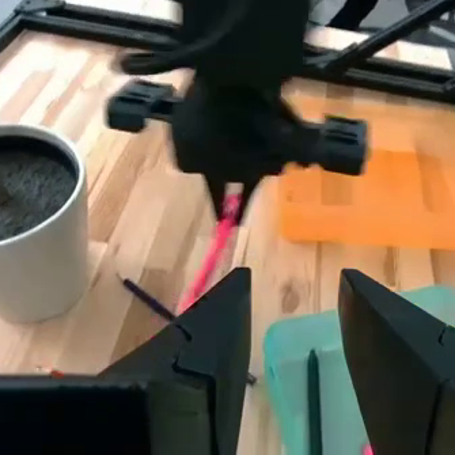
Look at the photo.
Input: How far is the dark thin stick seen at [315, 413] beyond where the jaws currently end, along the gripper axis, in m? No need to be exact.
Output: Close to 0.20 metres.
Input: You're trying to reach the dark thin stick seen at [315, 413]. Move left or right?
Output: I'd say right.
